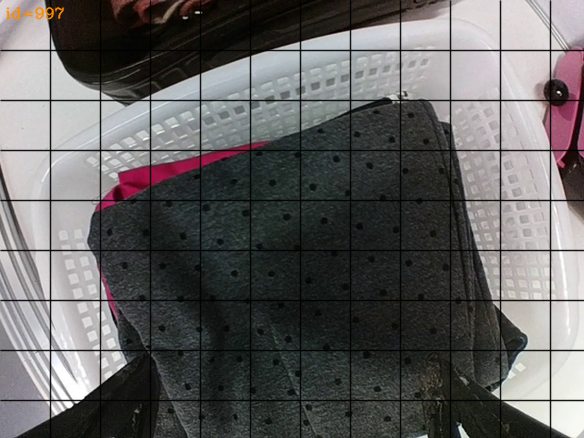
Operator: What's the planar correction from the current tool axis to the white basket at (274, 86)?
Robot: Just 0.7 cm to the left and 8.1 cm up.
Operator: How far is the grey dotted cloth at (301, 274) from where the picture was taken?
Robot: It's 18.2 cm away.
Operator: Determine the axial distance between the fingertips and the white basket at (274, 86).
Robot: Roughly 13.3 cm ahead of the tips.
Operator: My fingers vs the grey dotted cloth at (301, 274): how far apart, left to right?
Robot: Roughly 0.9 cm to the right.
